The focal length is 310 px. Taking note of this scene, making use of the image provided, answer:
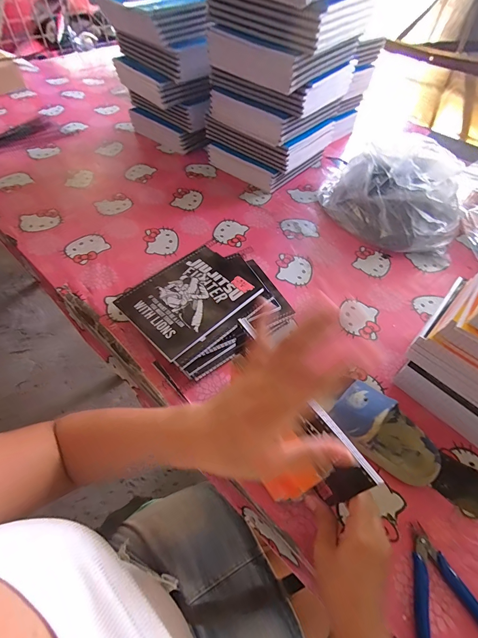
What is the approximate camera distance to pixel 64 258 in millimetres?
603

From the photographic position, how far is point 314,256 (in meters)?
0.646

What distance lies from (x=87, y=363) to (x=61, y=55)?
1324 mm

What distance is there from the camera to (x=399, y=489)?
0.392 meters

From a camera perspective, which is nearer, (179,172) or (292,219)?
(292,219)

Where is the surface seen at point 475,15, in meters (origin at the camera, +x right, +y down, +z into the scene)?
(0.940, -1.205, 1.241)

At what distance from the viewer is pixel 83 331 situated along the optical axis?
58.1cm

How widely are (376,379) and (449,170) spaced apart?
0.441 metres

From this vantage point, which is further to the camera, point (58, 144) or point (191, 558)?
point (58, 144)

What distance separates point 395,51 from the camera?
1385mm

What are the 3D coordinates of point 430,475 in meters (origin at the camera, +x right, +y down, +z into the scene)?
(0.237, 0.194, 0.387)

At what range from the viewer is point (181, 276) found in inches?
20.92

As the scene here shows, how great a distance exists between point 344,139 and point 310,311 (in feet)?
2.361

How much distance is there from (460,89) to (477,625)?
1.834m

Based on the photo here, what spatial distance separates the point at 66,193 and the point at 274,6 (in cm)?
60.0

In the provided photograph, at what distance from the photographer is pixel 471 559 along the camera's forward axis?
1.166ft

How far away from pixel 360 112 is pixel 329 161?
0.908m

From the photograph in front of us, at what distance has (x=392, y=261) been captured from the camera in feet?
2.125

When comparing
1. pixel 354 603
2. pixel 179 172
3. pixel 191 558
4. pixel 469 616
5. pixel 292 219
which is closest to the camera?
pixel 354 603

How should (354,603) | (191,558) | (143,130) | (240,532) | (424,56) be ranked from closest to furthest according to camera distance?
(354,603) < (191,558) < (240,532) < (143,130) < (424,56)

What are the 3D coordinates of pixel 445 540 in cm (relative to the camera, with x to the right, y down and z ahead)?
(24.0, 25.8, 36.3)

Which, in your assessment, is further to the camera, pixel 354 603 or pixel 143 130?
pixel 143 130

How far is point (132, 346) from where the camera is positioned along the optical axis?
48.6 centimetres
